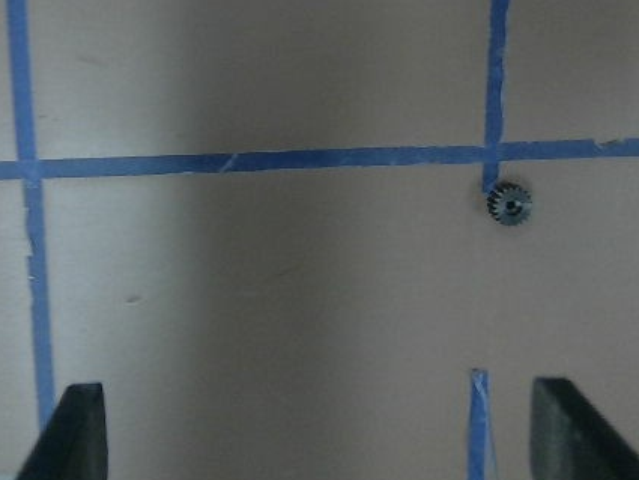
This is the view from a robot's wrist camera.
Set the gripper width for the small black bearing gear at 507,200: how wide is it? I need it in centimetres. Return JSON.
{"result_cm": 2.3}
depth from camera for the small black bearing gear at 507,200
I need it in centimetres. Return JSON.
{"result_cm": 36.1}
